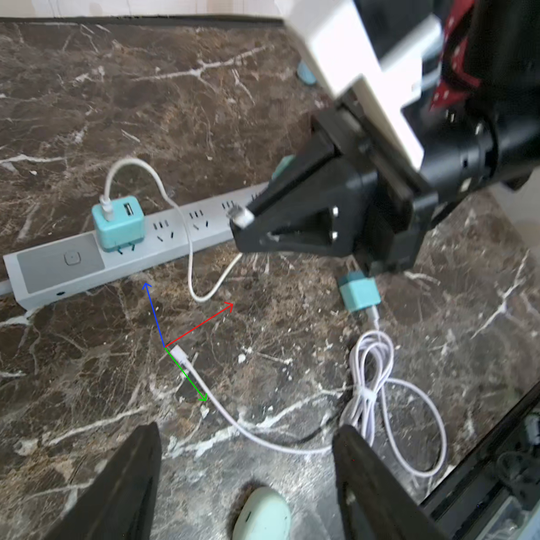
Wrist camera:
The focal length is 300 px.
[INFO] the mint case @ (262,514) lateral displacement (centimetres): right 1.6
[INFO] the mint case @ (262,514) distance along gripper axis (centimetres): 8.4
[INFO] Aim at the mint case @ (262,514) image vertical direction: down
